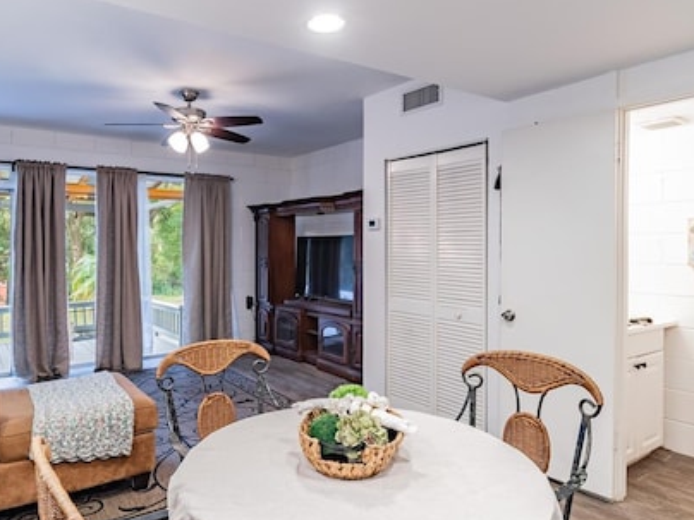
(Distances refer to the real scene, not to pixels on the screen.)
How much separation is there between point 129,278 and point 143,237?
614 mm

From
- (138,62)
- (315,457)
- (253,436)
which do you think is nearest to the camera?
(315,457)

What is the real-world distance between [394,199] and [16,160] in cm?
396

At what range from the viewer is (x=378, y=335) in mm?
4333

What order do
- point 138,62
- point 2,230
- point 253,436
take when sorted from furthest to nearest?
point 2,230 → point 138,62 → point 253,436

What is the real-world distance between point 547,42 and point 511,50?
159 millimetres

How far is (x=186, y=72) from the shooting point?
3563 millimetres

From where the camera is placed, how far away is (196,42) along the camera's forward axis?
303cm

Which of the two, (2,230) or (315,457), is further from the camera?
(2,230)

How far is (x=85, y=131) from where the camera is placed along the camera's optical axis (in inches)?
205

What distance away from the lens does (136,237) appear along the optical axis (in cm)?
558

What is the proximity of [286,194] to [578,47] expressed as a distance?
197 inches

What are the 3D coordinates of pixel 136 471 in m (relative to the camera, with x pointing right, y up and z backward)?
(-1.18, -1.18, -2.73)

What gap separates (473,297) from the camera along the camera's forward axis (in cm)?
363

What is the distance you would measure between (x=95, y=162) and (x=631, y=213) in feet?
17.2

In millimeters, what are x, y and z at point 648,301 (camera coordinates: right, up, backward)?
(2206, -300, -3973)

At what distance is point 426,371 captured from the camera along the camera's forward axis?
3.92m

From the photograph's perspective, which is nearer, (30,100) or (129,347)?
(30,100)

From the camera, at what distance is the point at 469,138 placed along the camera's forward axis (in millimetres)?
3622

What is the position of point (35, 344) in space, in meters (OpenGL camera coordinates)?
(-3.24, -0.87, -4.94)

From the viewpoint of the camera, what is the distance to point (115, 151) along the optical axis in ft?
18.3

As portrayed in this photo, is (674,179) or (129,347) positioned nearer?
(674,179)

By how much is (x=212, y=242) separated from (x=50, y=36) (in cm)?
357
